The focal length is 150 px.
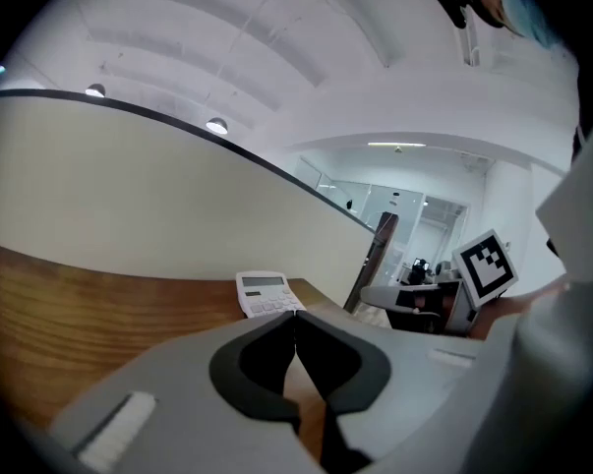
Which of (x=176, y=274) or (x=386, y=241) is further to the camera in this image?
(x=386, y=241)

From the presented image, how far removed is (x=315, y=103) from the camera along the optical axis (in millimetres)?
2080

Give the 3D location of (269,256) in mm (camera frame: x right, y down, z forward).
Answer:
(-66, 47, 361)

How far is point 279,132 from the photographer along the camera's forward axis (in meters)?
2.719

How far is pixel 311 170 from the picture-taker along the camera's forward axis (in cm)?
373.3

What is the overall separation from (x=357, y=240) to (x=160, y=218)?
70.6 centimetres

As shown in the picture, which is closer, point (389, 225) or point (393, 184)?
point (389, 225)

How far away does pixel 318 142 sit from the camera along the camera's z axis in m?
2.105

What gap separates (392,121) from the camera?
1225 millimetres

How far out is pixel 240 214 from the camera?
0.282 meters

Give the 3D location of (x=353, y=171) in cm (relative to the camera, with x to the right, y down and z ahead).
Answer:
(145.2, -167.8, 348.7)

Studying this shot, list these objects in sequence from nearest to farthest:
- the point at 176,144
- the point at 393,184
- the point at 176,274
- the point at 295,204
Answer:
the point at 176,144 < the point at 176,274 < the point at 295,204 < the point at 393,184

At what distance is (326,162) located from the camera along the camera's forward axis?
3.742 m

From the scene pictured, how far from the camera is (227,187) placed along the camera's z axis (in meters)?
0.250

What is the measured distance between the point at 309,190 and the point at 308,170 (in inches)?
144.48

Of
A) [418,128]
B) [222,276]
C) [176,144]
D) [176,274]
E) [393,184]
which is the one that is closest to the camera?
[176,144]

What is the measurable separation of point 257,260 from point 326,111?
262.6 centimetres

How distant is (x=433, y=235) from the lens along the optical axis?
2.978m

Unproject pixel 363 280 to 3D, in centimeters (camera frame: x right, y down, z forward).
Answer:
(62.9, 41.1, 129.4)

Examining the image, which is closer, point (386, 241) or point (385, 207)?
point (386, 241)

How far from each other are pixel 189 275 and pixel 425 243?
4.551 meters

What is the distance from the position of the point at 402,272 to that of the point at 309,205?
4.707 m

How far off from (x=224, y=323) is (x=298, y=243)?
275mm
